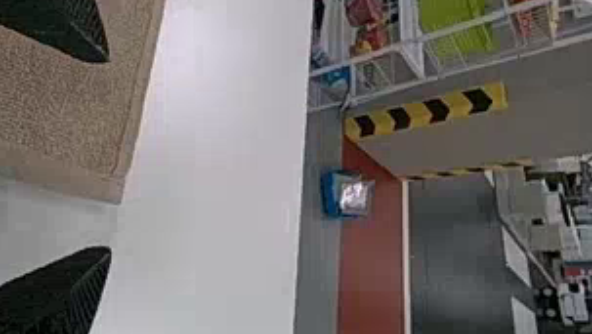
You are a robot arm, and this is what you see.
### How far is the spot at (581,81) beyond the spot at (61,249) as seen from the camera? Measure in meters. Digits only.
1.6

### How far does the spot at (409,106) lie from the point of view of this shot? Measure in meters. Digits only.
2.2

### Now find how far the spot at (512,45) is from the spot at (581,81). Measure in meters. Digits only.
0.4

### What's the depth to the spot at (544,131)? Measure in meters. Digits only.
2.2

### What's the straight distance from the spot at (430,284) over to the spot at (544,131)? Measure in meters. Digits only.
1.5

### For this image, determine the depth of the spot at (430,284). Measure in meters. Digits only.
3.2

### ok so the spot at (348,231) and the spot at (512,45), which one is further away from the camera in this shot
spot at (348,231)

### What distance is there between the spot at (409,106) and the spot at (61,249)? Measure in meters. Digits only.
2.1

